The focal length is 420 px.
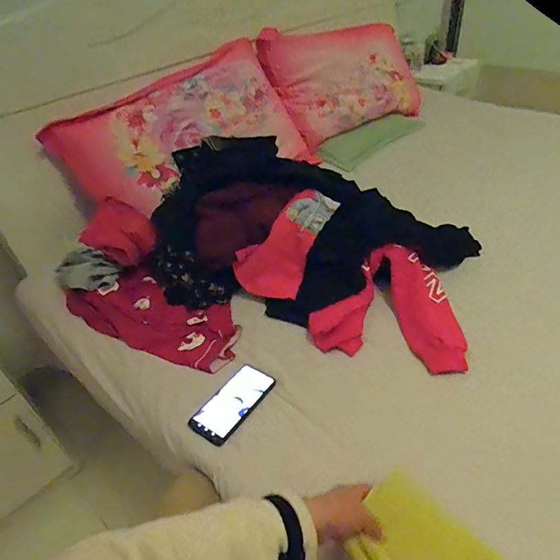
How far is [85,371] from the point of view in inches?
42.98

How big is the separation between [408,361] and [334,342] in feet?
0.476

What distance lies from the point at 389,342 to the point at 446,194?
2.407 ft

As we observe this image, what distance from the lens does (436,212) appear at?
1267 millimetres

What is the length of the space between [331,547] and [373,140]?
1.347 metres

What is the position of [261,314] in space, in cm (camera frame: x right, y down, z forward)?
(-4.1, 7.4, 90.4)

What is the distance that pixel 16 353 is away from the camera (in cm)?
106.6

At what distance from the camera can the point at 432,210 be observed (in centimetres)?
127.7

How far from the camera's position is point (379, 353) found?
2.648 ft

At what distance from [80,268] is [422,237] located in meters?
0.786

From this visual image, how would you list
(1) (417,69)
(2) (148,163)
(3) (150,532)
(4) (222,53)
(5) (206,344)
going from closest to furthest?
(3) (150,532), (5) (206,344), (2) (148,163), (4) (222,53), (1) (417,69)

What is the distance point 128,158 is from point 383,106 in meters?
1.002

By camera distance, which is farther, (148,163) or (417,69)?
(417,69)

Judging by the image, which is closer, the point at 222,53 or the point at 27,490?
the point at 27,490

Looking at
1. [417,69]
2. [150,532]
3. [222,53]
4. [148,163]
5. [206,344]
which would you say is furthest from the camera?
[417,69]

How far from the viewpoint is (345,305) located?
0.870 metres

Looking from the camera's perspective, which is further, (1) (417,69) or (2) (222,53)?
(1) (417,69)

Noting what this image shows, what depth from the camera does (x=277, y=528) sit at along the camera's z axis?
0.400m

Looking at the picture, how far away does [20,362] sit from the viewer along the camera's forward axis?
3.542 ft

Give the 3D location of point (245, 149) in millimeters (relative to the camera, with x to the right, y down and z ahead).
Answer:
(-87, -332, 1064)

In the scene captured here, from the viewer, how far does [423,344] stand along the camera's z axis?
0.799m

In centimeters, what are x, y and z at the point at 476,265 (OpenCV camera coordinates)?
(46.3, -3.5, 98.5)

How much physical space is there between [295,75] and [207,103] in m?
0.405
